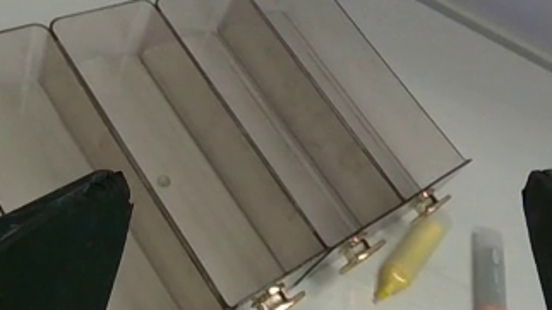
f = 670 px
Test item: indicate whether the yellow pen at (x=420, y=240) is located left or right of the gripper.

right

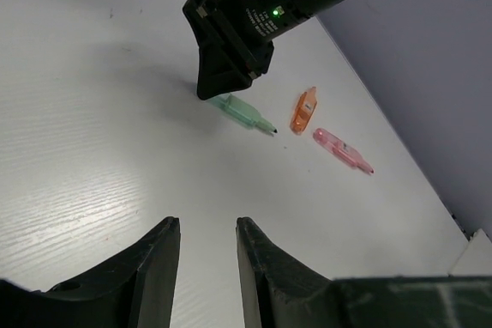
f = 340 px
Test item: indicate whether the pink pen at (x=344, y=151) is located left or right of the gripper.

right

